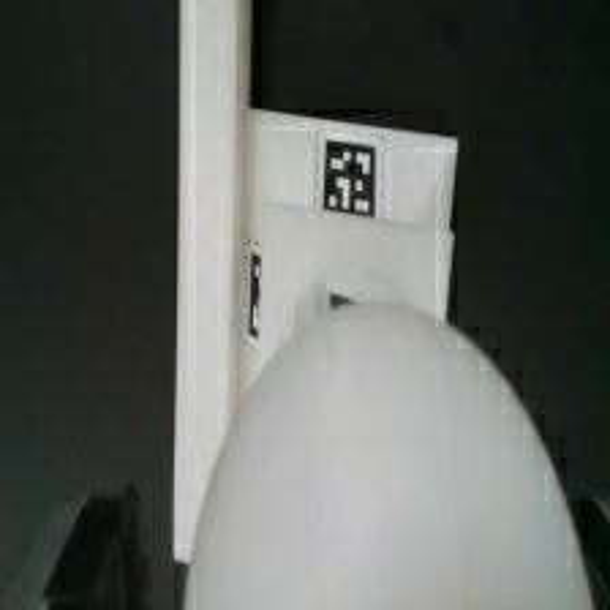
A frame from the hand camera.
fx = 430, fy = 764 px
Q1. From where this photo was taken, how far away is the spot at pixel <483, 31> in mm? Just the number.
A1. 178

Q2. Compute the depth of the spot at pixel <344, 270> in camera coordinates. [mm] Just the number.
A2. 126

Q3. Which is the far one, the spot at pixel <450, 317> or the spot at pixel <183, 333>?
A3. spot at pixel <450, 317>

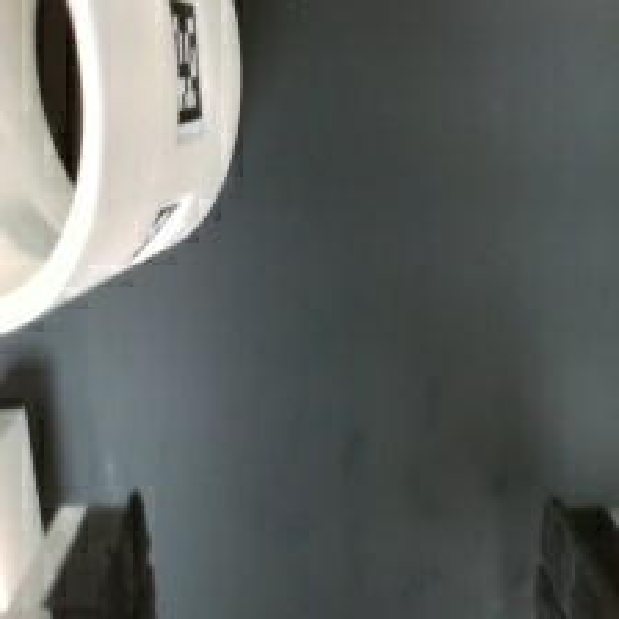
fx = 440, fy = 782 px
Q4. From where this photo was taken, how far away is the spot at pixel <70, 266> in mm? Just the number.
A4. 89

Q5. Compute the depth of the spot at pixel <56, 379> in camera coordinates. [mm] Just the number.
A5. 206

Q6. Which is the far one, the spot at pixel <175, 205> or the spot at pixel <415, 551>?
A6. spot at pixel <415, 551>

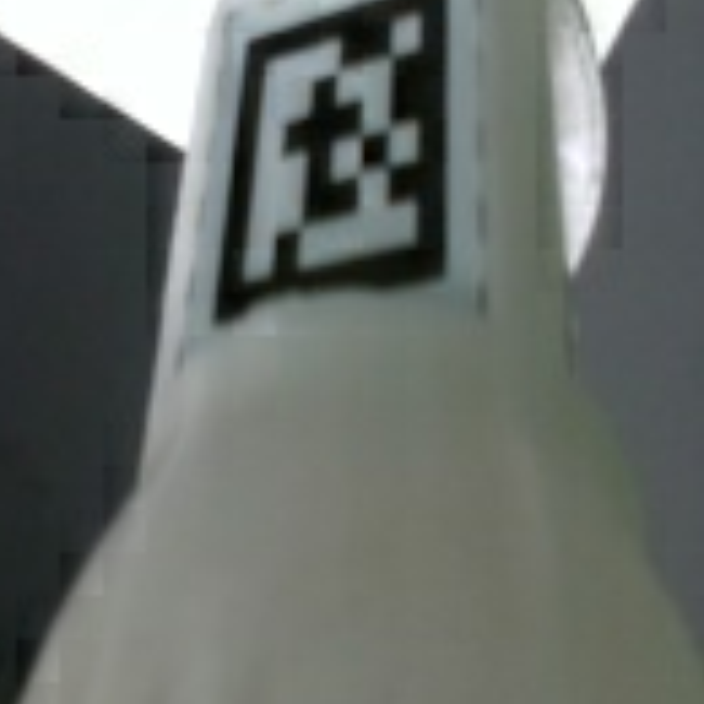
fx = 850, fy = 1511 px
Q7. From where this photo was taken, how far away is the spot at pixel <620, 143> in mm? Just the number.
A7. 232

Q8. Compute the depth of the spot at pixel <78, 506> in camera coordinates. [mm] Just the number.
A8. 319

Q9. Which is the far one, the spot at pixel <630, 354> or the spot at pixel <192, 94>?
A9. spot at pixel <630, 354>

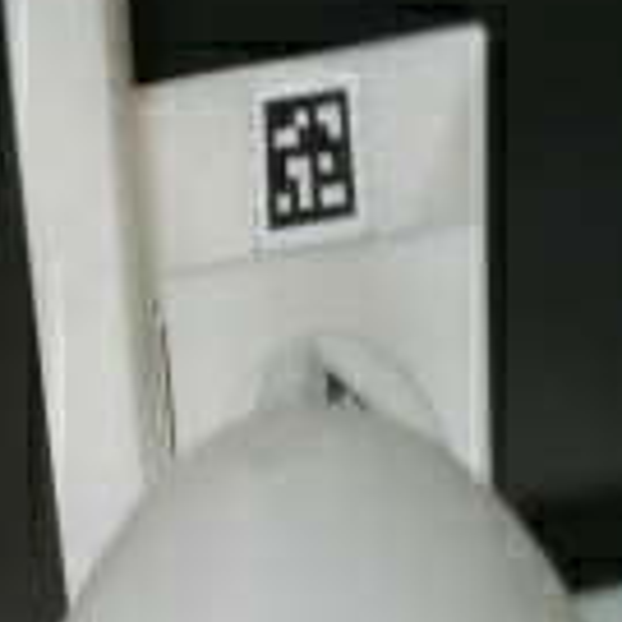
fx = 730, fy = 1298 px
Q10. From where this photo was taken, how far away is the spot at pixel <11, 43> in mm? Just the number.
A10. 152

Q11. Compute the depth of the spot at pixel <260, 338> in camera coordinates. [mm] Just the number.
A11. 131

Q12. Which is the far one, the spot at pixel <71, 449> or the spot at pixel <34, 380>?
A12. spot at pixel <34, 380>

